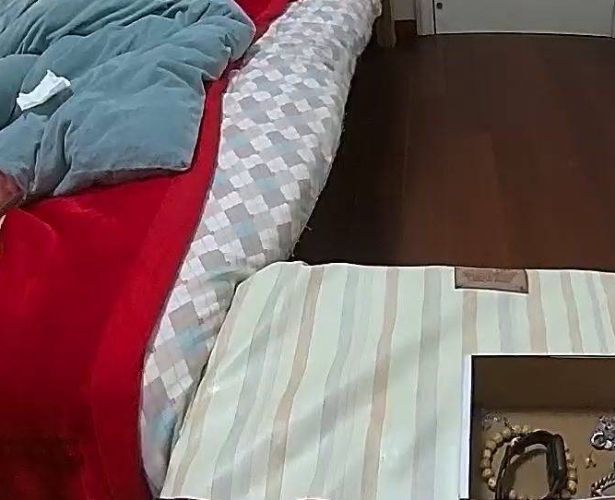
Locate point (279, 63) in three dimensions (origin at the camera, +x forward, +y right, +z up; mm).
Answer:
(1019, -61, 348)

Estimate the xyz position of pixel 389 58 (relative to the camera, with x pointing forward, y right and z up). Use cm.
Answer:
(220.1, 30.4, 78.5)

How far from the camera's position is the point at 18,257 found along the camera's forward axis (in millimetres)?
666

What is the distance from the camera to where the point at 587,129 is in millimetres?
1594

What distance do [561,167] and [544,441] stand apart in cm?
125.2

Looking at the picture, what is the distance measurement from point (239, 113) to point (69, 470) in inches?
22.55

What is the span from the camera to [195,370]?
0.537 meters

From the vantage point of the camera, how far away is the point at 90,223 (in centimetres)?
68.6

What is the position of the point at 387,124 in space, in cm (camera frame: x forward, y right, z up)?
(178.0, 24.5, 40.7)

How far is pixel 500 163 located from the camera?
59.43 inches

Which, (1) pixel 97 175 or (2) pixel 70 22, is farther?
(2) pixel 70 22

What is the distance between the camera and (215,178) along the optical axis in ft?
2.480

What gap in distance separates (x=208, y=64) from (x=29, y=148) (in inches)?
12.45

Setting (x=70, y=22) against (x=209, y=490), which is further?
(x=70, y=22)

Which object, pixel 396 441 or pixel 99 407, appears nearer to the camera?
pixel 396 441

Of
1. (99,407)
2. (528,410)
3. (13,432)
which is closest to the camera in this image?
(528,410)

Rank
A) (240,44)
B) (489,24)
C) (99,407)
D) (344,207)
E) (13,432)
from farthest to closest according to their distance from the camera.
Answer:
(489,24) → (344,207) → (240,44) → (13,432) → (99,407)

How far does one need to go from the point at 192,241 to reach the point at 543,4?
2163 mm

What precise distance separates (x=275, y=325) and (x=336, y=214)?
91.4 centimetres

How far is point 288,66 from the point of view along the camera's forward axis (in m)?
1.009

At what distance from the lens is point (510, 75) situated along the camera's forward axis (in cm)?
194.7

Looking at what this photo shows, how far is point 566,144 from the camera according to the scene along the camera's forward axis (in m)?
1.544

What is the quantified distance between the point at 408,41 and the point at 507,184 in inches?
46.33
